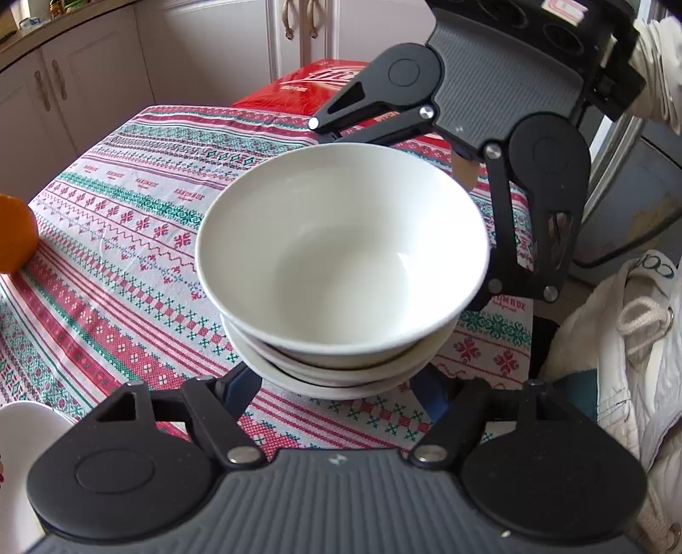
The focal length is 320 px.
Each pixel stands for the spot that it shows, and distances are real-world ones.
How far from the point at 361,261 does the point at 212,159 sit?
24.7 cm

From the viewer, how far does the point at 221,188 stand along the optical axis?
275mm

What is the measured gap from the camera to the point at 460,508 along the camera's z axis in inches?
1.69

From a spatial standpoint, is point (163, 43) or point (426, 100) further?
point (163, 43)

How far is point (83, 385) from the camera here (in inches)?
6.30

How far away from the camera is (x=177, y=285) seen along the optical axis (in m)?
0.21

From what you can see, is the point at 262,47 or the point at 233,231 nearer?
the point at 233,231

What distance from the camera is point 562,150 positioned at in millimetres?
107

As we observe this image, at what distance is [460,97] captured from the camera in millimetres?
127

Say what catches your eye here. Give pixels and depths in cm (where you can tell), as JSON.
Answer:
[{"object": "white jacket", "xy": [630, 362]}, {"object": "lowest bowls", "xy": [341, 375], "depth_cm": 10.6}]

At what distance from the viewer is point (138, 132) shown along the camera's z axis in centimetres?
36.6

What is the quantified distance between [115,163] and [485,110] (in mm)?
415

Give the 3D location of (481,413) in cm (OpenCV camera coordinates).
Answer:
(4.2, 3.7, 8.1)

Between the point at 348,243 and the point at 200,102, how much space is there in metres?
1.05

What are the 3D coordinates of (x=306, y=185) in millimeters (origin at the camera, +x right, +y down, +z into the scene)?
(-15, -50, 151)

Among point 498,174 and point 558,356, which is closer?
point 498,174

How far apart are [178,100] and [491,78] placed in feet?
3.80

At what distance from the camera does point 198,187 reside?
27.8 centimetres
